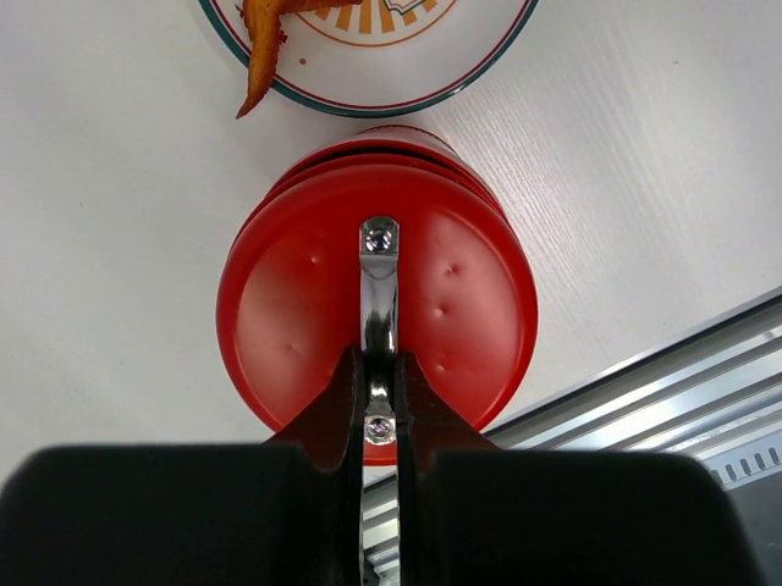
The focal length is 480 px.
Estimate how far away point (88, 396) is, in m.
0.39
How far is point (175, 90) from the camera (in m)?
0.30
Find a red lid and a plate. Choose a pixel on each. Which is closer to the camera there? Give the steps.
Red lid: pixel (288, 287), depth ≈ 14.4 cm
Plate: pixel (379, 57), depth ≈ 27.8 cm
Depths: 14.4 < 27.8
Answer: red lid
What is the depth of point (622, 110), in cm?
28.7
